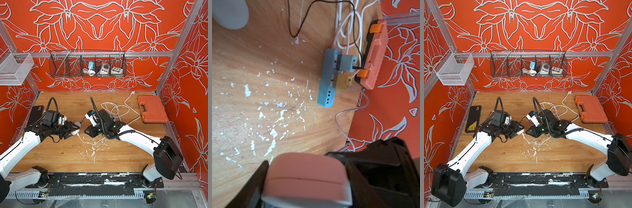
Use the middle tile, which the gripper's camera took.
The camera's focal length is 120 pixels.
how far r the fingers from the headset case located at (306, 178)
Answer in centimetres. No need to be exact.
3

